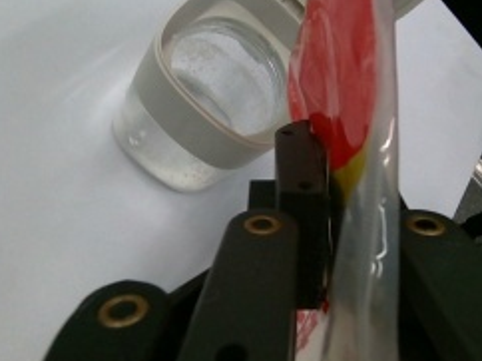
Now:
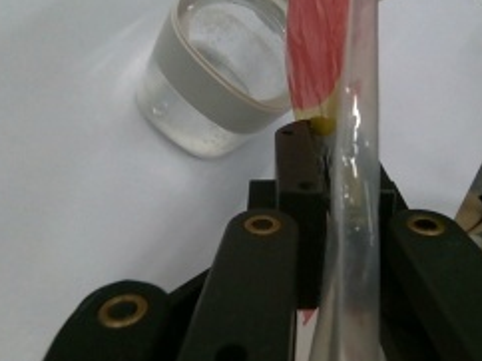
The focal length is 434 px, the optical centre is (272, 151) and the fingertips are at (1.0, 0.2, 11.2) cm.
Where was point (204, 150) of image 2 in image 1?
[183, 184]
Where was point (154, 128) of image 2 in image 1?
[131, 159]
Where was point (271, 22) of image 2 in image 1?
[257, 53]
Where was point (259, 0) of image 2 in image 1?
[245, 31]
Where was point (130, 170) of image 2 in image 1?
[104, 203]
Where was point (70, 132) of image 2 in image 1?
[40, 162]
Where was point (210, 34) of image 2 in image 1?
[191, 63]
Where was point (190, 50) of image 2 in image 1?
[171, 79]
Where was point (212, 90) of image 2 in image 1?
[192, 122]
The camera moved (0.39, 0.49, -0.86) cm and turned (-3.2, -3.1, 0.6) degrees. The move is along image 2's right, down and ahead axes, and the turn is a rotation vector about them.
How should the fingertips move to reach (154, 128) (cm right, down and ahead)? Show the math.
Match in image 1: (131, 159)
Lens distortion: small
Without the rotation = (131, 159) rotated by (3.2, 3.1, -0.6) degrees = (156, 136)
Parallax in y = 136 - 128 = 8 px, too small to triangulate
Estimated depth ≈ 27.2 cm
Right of the camera = (x - centre x) * depth / focal length = (154 - 272) * 27.2 / 434 = -7.4 cm
Down from the camera = (y - centre y) * depth / focal length = (128 - 151) * 27.2 / 434 = -1.4 cm
Offset = (right, down, depth) - fingertips = (-7.4, -1.4, 27.2) - (1.0, 0.2, 11.2) = (-8.4, -1.6, 16.0) cm
Is that point where the fingertips would close? no
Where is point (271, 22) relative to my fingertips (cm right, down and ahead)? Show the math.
Match in image 1: (257, 53)
Lens distortion: small
Without the rotation = (257, 53) rotated by (3.2, 3.1, -0.6) degrees = (279, 27)
Parallax in x = 279 - 271 = 8 px, too small to triangulate
Estimated depth ≈ 23.3 cm
Right of the camera = (x - centre x) * depth / focal length = (271 - 272) * 23.3 / 434 = -0.1 cm
Down from the camera = (y - centre y) * depth / focal length = (22 - 151) * 23.3 / 434 = -6.9 cm
Offset = (right, down, depth) - fingertips = (-0.1, -6.9, 23.3) - (1.0, 0.2, 11.2) = (-1.1, -7.1, 12.1) cm
Is that point where the fingertips would close? no
